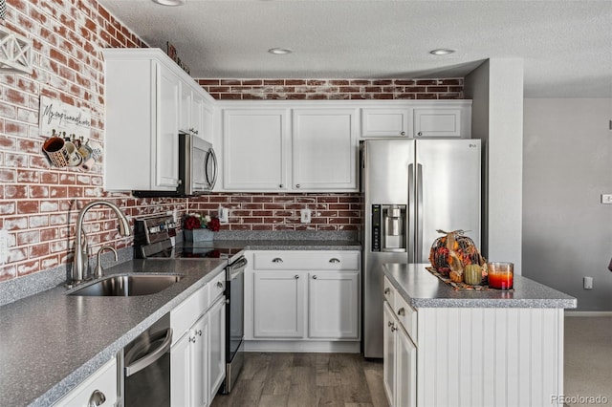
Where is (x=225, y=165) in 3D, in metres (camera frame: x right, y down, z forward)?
(-0.70, -0.33, 4.49)

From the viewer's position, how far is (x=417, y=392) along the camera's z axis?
2.17 m

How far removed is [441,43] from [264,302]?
239 cm

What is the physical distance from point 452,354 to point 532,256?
3908 mm

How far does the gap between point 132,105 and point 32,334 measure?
5.35ft

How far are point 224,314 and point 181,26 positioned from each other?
183 centimetres

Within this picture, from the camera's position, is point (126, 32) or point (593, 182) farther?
point (593, 182)

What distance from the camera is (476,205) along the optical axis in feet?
13.0

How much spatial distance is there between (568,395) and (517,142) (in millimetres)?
1826

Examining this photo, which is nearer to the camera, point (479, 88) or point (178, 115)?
point (178, 115)

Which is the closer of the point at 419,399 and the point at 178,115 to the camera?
the point at 419,399

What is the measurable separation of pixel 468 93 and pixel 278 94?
167 cm

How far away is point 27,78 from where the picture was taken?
2.13 m

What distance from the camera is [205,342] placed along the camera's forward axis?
279 centimetres

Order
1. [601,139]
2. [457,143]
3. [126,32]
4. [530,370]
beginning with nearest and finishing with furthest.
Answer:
[530,370], [126,32], [457,143], [601,139]

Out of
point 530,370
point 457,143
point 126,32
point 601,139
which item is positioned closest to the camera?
point 530,370

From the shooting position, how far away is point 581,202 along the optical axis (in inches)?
220

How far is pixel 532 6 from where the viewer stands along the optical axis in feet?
9.43

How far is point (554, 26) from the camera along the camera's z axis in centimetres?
320

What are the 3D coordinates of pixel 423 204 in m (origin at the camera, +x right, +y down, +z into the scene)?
(0.90, 0.01, 3.95)

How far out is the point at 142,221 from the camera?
3.34 m

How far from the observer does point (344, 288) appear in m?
4.20

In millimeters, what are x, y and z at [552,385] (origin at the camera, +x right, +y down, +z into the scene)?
(1013, 749, 2125)
